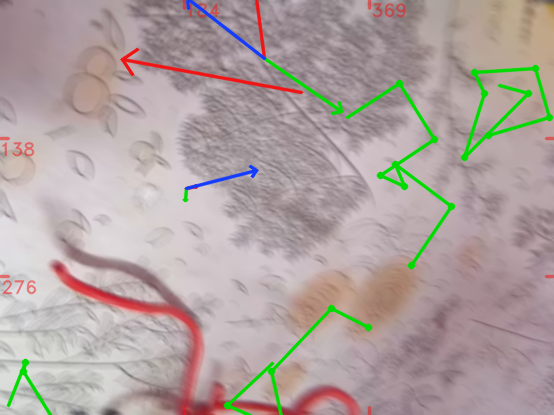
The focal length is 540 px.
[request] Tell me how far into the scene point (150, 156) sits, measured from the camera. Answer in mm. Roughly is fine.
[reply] roughly 145 mm
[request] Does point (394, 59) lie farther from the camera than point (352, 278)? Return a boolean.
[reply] false
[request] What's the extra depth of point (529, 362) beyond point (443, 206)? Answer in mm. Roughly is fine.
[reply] roughly 179 mm
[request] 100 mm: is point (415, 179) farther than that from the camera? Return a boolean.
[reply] true
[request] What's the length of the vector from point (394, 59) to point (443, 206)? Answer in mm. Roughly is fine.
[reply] roughly 87 mm
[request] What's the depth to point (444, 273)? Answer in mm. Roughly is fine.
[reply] roughly 294 mm
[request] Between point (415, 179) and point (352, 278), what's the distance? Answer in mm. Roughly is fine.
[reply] roughly 44 mm
